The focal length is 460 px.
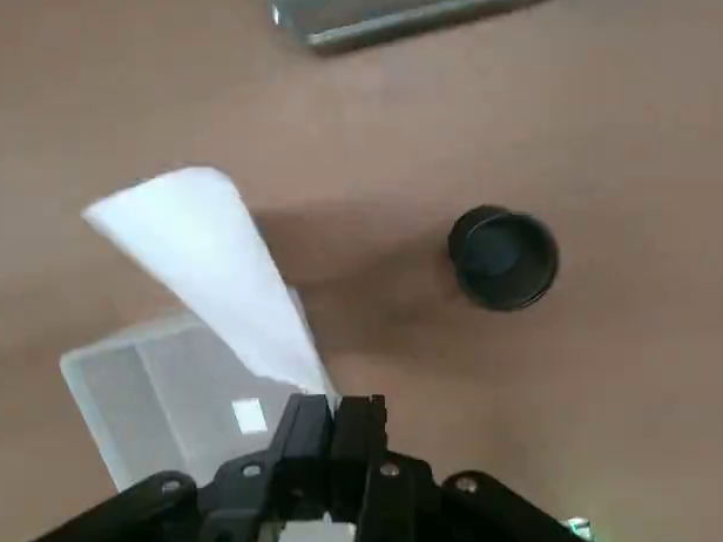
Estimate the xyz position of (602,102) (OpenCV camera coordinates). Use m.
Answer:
(0.238, -0.166, 0.445)

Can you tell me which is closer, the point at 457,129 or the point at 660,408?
the point at 457,129

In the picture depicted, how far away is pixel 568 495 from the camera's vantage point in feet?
1.825

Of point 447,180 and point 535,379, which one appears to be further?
point 535,379

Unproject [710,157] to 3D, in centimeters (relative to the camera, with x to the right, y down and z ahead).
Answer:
(34.9, -11.3, 44.8)

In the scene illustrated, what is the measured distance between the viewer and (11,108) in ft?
1.640

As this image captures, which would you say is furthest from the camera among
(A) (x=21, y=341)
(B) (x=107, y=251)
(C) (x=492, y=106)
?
(A) (x=21, y=341)

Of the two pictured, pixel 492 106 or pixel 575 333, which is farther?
pixel 575 333

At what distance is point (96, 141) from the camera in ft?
1.640

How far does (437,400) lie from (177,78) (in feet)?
1.509

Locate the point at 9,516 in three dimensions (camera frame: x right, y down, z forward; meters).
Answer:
(-0.499, 0.350, 0.642)

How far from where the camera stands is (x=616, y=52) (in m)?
0.433

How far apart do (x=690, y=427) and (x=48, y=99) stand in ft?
2.671

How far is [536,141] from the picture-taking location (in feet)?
1.507

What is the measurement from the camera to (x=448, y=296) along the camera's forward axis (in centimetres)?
50.6

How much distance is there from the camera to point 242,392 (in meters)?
0.559

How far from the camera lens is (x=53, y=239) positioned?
53.2 centimetres

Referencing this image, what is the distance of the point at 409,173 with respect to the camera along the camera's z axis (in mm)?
478

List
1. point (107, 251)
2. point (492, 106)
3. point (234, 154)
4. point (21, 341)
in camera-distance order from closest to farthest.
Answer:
point (492, 106)
point (234, 154)
point (107, 251)
point (21, 341)

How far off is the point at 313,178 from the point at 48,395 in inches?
17.79

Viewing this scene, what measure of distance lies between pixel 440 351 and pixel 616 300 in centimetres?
20.0

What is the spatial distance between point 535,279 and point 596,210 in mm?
128

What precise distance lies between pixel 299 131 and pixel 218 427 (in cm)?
37.8
